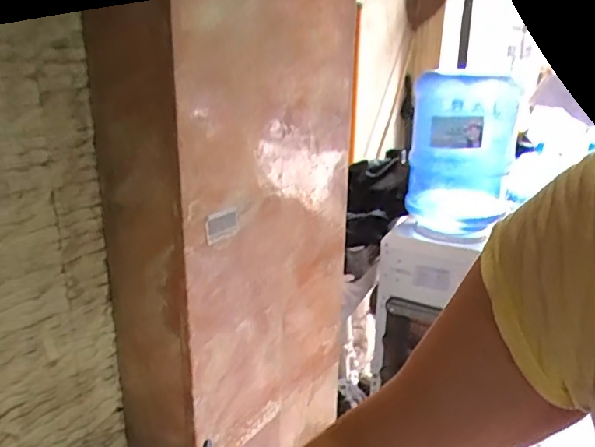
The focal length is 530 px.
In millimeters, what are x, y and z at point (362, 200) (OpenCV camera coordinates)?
(204, -72, 1639)

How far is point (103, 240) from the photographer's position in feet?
2.444

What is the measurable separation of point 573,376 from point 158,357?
576mm

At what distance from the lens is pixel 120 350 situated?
0.783 metres

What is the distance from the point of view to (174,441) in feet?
2.465

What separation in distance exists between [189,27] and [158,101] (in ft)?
0.381

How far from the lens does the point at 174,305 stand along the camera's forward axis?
68.8cm

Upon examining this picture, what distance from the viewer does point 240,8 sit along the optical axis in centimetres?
67.1

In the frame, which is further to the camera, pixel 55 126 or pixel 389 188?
pixel 389 188

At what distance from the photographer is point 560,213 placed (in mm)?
251

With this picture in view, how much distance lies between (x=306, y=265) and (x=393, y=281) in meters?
0.554

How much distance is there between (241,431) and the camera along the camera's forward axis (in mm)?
820

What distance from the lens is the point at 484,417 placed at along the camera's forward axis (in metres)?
0.333

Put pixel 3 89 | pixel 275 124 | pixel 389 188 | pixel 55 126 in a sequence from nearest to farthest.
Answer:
pixel 3 89, pixel 55 126, pixel 275 124, pixel 389 188

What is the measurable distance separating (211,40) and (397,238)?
0.874m

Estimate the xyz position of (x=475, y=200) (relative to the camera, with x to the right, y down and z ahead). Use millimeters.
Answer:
(455, -59, 1343)

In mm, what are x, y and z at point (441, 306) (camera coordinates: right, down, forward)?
(365, 210, 1332)

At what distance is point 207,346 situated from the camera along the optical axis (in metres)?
0.723

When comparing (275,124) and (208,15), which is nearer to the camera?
(208,15)

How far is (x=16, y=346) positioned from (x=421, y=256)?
0.978 meters

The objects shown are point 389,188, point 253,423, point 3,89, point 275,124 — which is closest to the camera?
point 3,89

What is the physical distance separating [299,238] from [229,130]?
0.789 ft

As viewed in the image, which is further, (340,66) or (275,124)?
(340,66)
